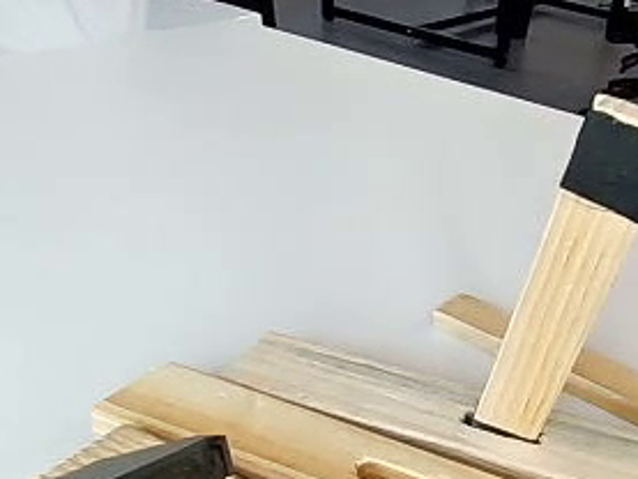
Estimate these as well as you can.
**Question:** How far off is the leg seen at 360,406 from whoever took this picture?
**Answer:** 11 inches

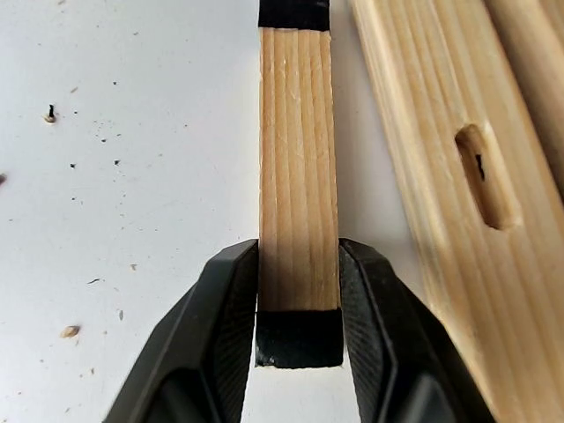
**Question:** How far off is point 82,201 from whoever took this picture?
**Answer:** 5 inches

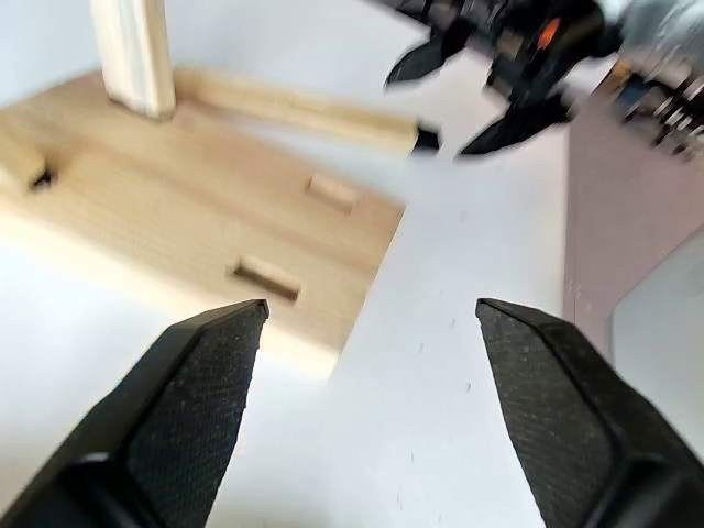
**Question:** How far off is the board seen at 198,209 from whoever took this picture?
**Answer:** 7 inches

